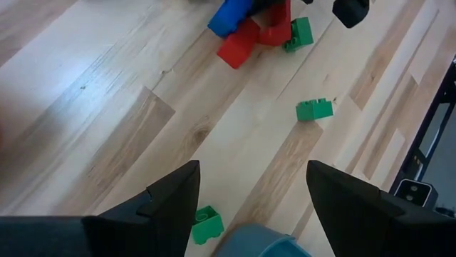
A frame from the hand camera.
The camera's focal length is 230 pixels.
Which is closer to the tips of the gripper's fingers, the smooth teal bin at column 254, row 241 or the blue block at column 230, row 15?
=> smooth teal bin
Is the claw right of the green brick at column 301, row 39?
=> No
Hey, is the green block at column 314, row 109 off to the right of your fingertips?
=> Yes
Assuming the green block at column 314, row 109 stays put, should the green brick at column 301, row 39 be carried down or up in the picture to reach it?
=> down
